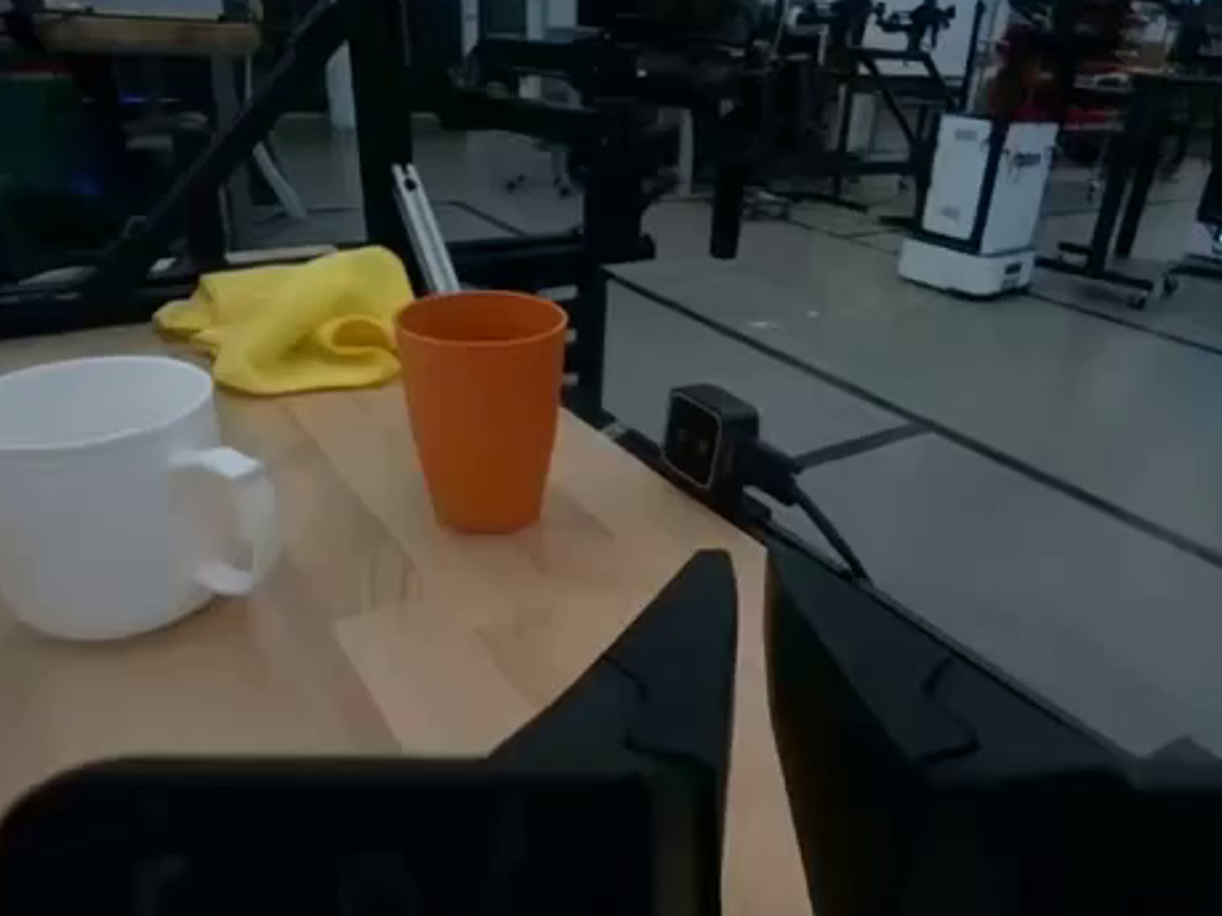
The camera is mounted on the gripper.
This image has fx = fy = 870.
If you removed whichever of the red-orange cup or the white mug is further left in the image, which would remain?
the red-orange cup
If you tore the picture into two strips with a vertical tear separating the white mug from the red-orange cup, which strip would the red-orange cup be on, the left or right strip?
right
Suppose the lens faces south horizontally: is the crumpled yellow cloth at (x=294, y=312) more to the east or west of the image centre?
east
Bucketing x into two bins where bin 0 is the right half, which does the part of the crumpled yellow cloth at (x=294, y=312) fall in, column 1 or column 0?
column 1
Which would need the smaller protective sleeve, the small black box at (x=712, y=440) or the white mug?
the small black box
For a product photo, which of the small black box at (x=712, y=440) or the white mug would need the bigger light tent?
the white mug
